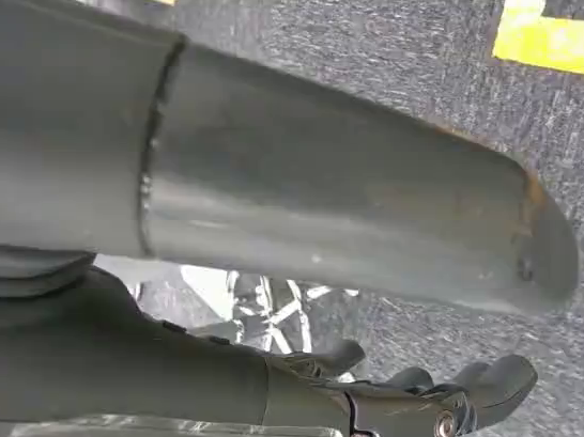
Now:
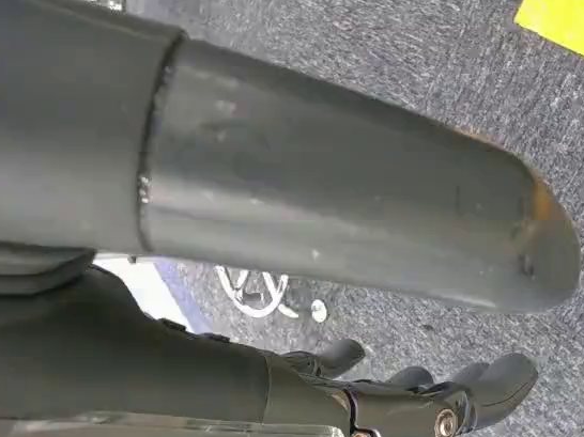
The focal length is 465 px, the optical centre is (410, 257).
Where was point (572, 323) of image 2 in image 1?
out of view
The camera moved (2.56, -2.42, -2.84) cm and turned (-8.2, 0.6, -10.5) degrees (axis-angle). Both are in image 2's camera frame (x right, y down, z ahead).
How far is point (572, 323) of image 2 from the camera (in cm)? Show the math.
Same point in image 1: out of view, so can't triangulate
Estimated depth ≈ 63.9 cm
